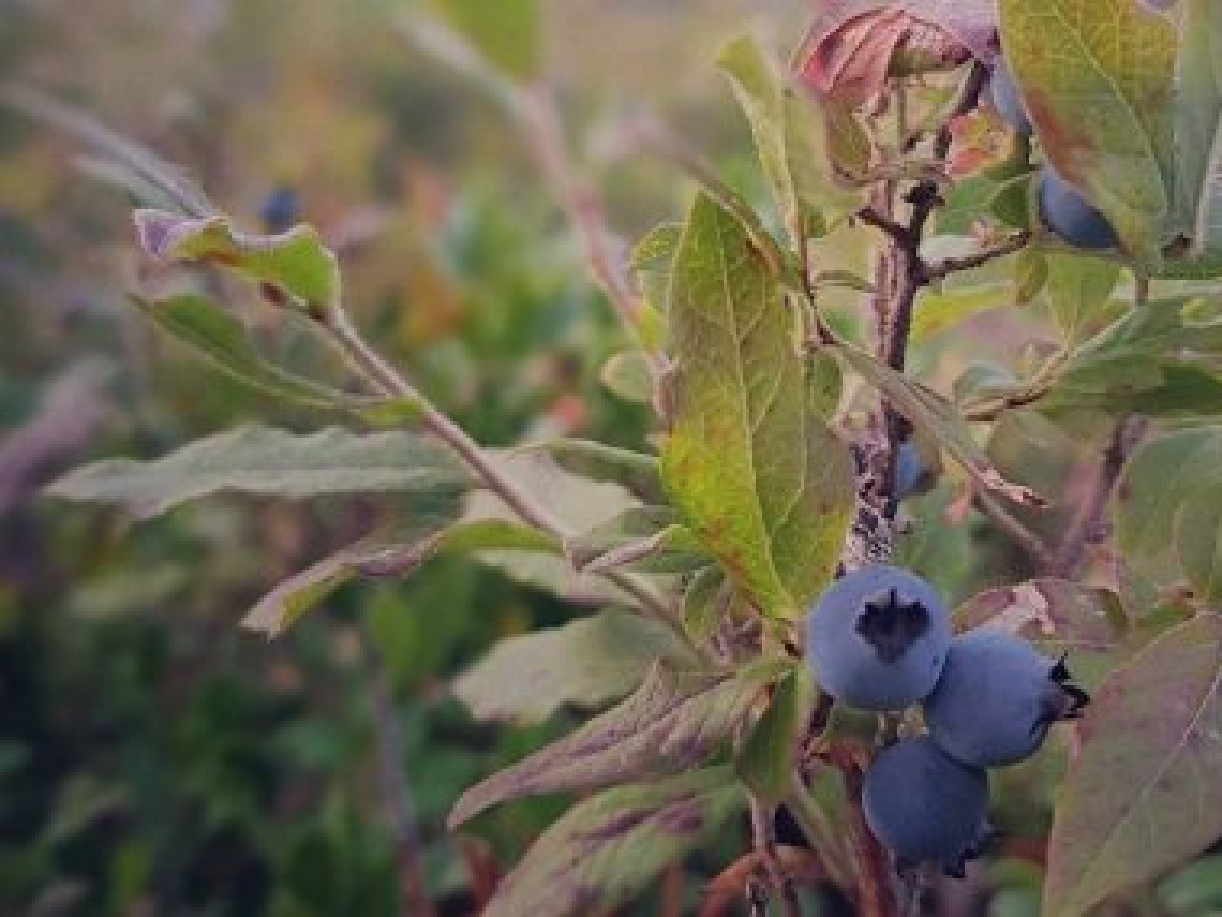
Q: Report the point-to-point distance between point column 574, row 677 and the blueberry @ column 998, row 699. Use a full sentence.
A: Going straight from point column 574, row 677 to the blueberry @ column 998, row 699 covers 5.2 cm.
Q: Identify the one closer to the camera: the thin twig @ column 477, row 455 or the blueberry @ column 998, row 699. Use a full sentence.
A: From the camera's viewpoint, the closer of the thin twig @ column 477, row 455 and the blueberry @ column 998, row 699 is the blueberry.
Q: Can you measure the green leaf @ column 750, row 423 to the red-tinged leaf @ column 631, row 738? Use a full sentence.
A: The distance of the green leaf @ column 750, row 423 from the red-tinged leaf @ column 631, row 738 is about 2.1 cm.
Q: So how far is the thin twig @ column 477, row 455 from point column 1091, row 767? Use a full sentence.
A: A straight line from the thin twig @ column 477, row 455 to point column 1091, row 767 would be 5.4 cm long.
